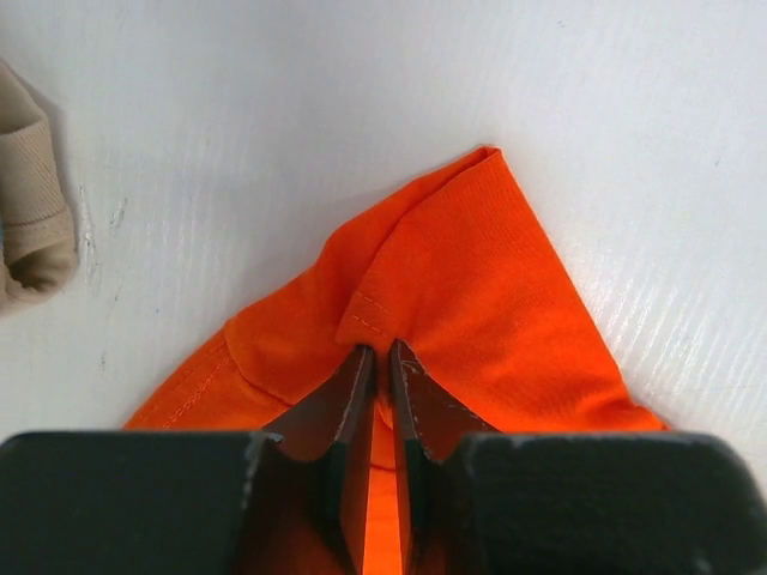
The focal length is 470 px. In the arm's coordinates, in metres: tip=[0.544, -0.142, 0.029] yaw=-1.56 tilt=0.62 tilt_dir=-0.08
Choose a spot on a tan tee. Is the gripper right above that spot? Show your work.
Tan tee: pixel (30, 228)
Spot straight below the gripper: (381, 349)
Offset right in the picture ≈ -0.101 m
Offset up in the picture ≈ 0.039 m
Picture right, in the arm's axes = (cos(yaw), sin(yaw)) = (cos(-1.56), sin(-1.56)) = (0.011, -1.000)
Picture up, in the arm's axes = (-sin(yaw), cos(yaw)) = (1.000, 0.011)
Move = offset right × picture right + offset up × picture up = -0.101 × (0.011, -1.000) + 0.039 × (1.000, 0.011) = (0.038, 0.101) m
Target = tip + move = (0.544, -0.142) + (0.038, 0.101) = (0.582, -0.041) m
Length of the move = √(0.038² + 0.101²) = 0.108 m
Lined up (within 0.02 m)? 0.108 ≥ 0.02, so no
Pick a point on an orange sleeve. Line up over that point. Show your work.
Orange sleeve: pixel (479, 276)
Spot straight below the gripper: (381, 349)
Offset right in the picture ≈ 0.032 m
Offset up in the picture ≈ 0.022 m
Picture right, in the arm's axes = (cos(yaw), sin(yaw)) = (cos(-1.56), sin(-1.56)) = (0.011, -1.000)
Picture up, in the arm's axes = (-sin(yaw), cos(yaw)) = (1.000, 0.011)
Move = offset right × picture right + offset up × picture up = 0.032 × (0.011, -1.000) + 0.022 × (1.000, 0.011) = (0.022, -0.032) m
Target = tip + move = (0.544, -0.142) + (0.022, -0.032) = (0.566, -0.174) m
Length of the move = √(0.022² + (-0.032)²) = 0.039 m
Lined up already (within 0.02 m)? 0.039 ≥ 0.02, so no
